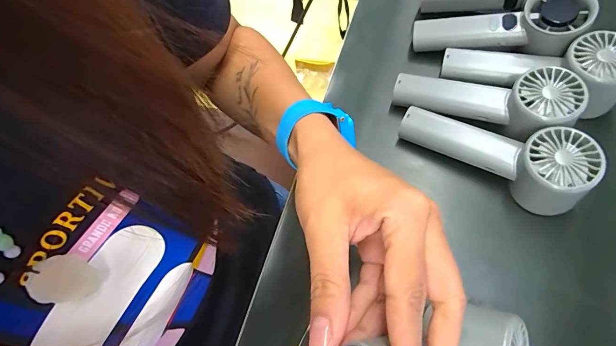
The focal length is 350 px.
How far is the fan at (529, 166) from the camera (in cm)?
30.9
